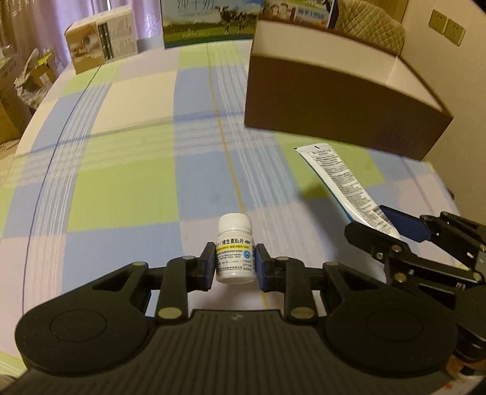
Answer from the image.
### Sliding the camera sideways to centre the smaller printed carton @ (x=101, y=50), which way should it move, left or right?
1. right
2. left
2

### If someone looks at this photo as it is, which side, left or right, should they search for the smaller printed carton @ (x=101, y=50)?
1. right
2. left
2

